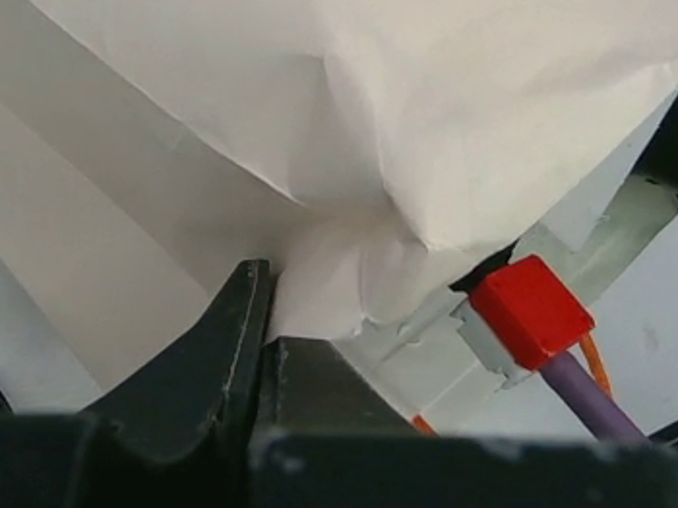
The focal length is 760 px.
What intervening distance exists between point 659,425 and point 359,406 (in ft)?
1.56

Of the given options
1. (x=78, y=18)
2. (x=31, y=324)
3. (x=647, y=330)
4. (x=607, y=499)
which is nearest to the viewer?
(x=607, y=499)

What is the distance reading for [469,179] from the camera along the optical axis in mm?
108

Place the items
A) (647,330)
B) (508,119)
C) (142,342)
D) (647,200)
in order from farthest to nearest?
(647,330) → (647,200) → (142,342) → (508,119)

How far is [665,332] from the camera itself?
0.51 metres

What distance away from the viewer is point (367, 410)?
0.08 metres

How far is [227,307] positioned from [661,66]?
7.5 cm

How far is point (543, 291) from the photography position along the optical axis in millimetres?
146

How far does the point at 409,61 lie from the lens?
11.5 centimetres

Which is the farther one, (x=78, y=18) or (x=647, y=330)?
(x=647, y=330)

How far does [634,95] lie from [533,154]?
0.74 inches

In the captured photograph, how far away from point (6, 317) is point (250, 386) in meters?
0.25

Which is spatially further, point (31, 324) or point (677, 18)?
point (31, 324)

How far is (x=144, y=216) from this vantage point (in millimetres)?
150

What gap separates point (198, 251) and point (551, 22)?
2.93 inches

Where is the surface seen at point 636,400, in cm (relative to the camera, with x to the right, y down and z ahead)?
(18.5, 9.1, 49.3)

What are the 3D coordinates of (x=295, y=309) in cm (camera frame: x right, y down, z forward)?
(-0.7, 0.8, 11.5)

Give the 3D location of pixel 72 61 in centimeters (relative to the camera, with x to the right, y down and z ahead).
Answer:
(-5.0, -3.6, 13.9)

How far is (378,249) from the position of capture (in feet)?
0.36

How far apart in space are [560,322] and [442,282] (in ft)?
0.15

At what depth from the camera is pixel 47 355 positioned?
1.013ft

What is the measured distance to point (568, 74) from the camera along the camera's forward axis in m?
0.12

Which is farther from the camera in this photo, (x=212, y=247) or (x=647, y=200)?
(x=647, y=200)
